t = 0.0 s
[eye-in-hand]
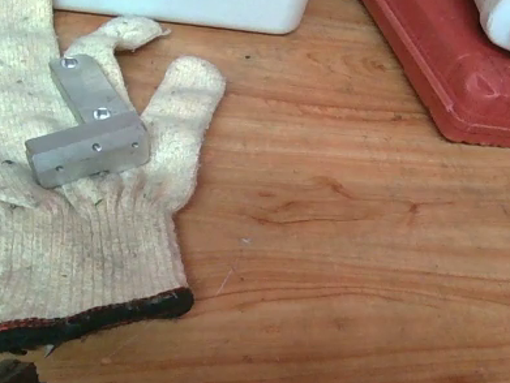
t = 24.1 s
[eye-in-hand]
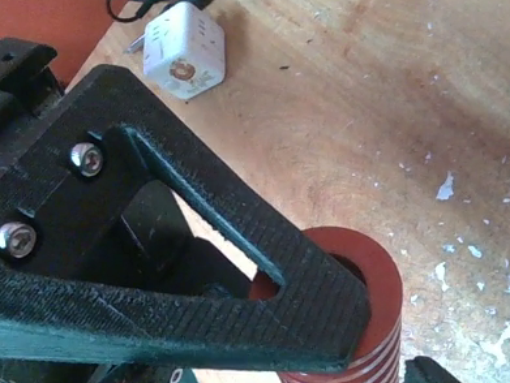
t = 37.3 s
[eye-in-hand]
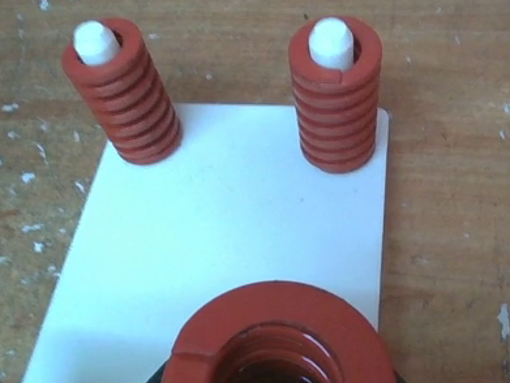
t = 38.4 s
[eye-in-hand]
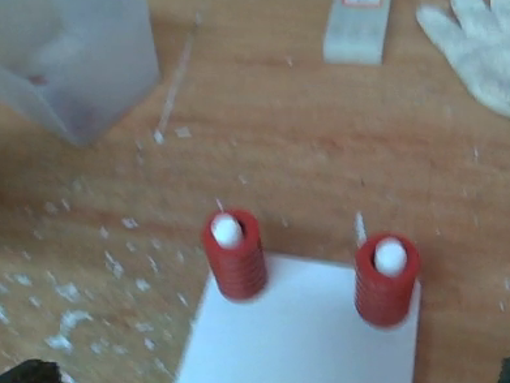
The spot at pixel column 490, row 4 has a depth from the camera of 434 millimetres.
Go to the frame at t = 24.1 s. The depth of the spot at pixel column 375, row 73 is 369 millimetres.
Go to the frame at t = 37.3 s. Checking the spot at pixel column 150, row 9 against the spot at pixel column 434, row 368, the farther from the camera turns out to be the spot at pixel column 150, row 9.
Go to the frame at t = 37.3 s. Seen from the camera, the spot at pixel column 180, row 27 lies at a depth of 278 millimetres.
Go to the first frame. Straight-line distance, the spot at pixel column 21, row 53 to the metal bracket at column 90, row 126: 76 millimetres.
